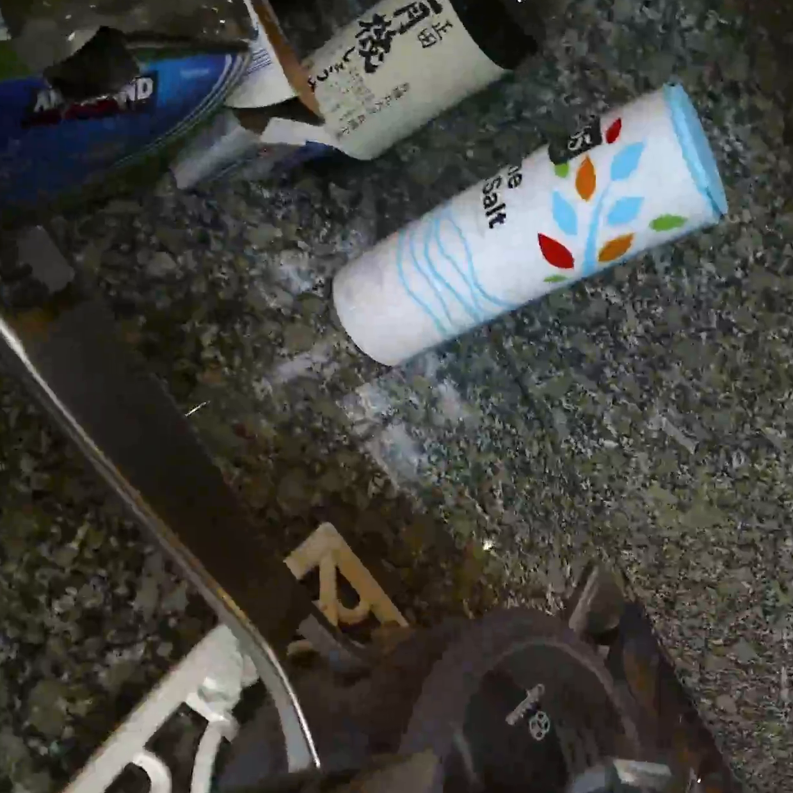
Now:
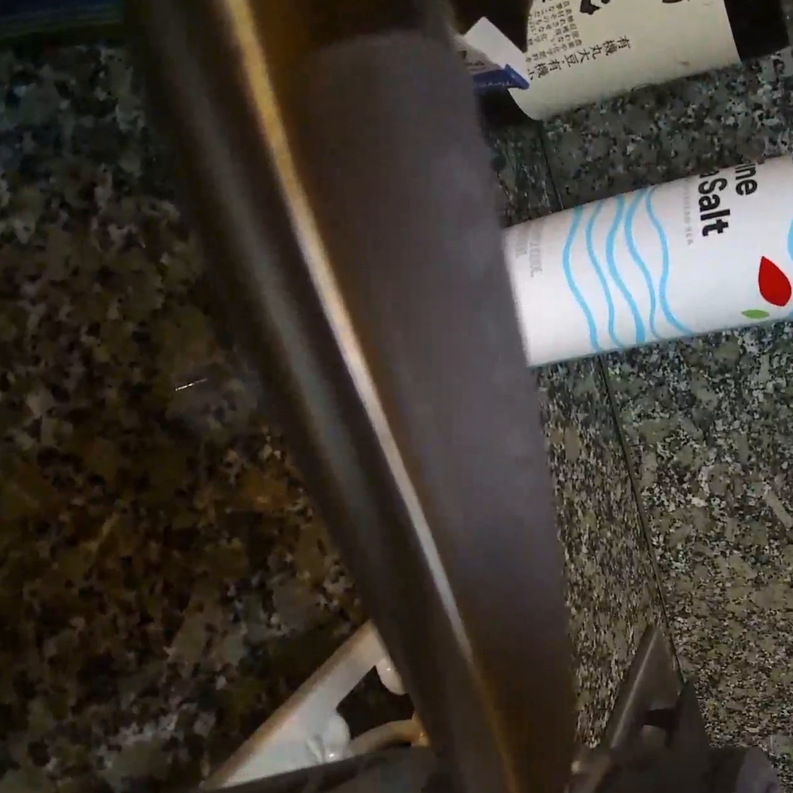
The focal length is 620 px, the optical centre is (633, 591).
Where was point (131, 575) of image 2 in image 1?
[101, 560]
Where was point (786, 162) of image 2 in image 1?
[543, 151]
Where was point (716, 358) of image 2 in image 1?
[588, 314]
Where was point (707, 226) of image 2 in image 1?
[491, 220]
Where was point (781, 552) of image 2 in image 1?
[692, 475]
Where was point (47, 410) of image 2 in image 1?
[32, 468]
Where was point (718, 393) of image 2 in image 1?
[599, 345]
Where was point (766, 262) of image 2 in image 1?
[542, 237]
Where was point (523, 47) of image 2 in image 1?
[319, 122]
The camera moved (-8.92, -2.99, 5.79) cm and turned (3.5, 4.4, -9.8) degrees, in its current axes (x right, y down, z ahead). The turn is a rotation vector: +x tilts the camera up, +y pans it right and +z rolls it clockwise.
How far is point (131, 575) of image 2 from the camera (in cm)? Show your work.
Same point in image 1: (101, 560)
Lens distortion: too large to triangulate
Estimated depth ≈ 12.6 cm
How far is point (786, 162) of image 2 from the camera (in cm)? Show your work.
Same point in image 1: (543, 151)
Lens distortion: too large to triangulate
Estimated depth ≈ 22.5 cm
